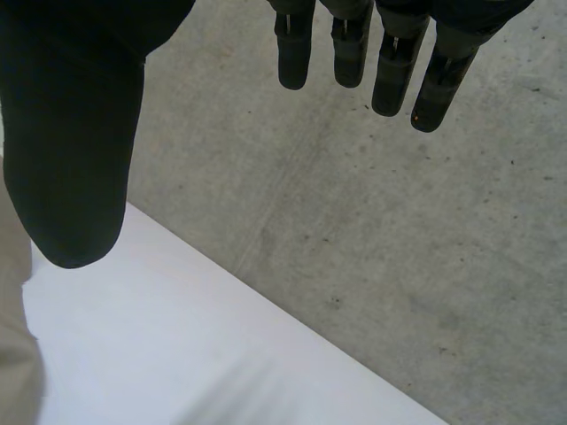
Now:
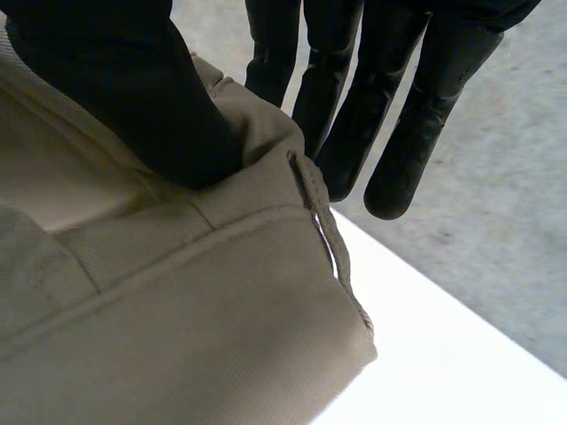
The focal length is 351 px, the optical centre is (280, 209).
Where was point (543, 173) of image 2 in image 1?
[401, 247]
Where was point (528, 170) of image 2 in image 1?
[390, 245]
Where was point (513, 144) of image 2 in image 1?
[378, 225]
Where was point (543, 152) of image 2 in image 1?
[399, 231]
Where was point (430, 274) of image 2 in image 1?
[328, 336]
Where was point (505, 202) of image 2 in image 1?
[378, 271]
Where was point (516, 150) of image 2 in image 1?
[380, 230]
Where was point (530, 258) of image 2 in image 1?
[400, 316]
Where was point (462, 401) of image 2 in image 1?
out of view
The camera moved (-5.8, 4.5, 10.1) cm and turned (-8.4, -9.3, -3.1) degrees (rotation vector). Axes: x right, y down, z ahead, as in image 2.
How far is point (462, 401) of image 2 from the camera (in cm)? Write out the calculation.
Same point in image 1: out of view, so can't triangulate
Depth ~ 39.0 cm
